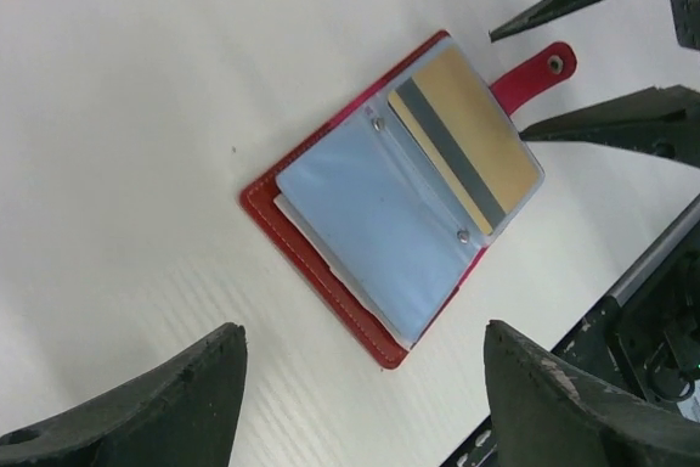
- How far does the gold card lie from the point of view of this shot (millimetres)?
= 262
